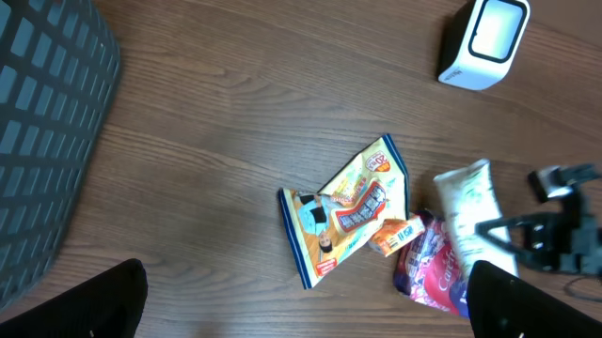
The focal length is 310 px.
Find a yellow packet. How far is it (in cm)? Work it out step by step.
Pixel: (333, 217)
Endpoints: (290, 242), (407, 180)
Span in pixels = √((407 − 290)² + (242 − 180)²) = 132 px
Physical span ≈ 19.5 cm
Distance = focal length × physical span / span in pixels = 310 × 19.5 / 132 = 45.8 cm
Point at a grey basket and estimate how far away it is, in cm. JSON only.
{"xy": [59, 48], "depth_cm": 27.3}
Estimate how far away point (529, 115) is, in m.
0.53
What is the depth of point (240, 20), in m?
0.46
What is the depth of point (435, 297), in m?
0.44
